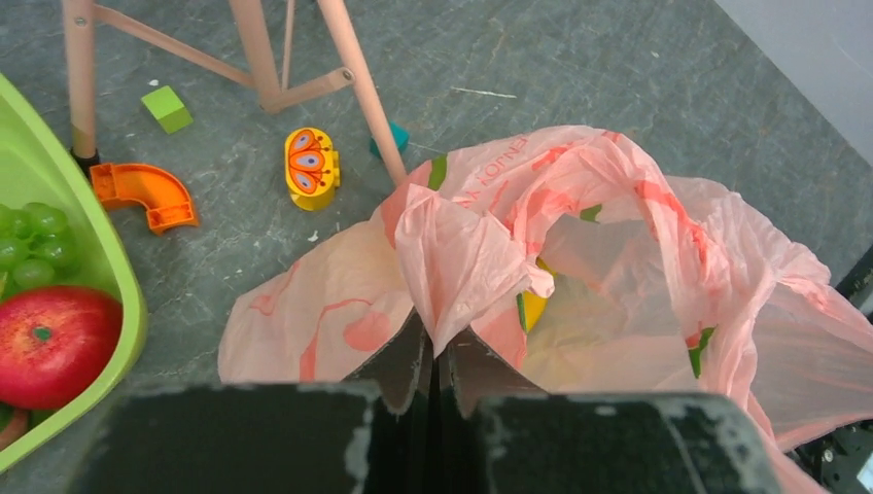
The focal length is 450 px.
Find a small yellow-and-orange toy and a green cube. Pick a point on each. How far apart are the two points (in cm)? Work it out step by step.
Small yellow-and-orange toy: pixel (310, 153), depth ~ 36.9 cm
Green cube: pixel (162, 102), depth ~ 36.5 cm
Offset across the image ~ 12.9 cm
Depth offset = 36.9 - 36.5 = 0.4 cm
Straight-line distance = sqrt(offset across the image**2 + depth offset**2) = sqrt(12.9**2 + 0.4**2) = 12.9 cm
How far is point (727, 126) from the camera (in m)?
0.52
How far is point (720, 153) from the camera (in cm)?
50.3
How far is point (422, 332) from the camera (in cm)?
10.6
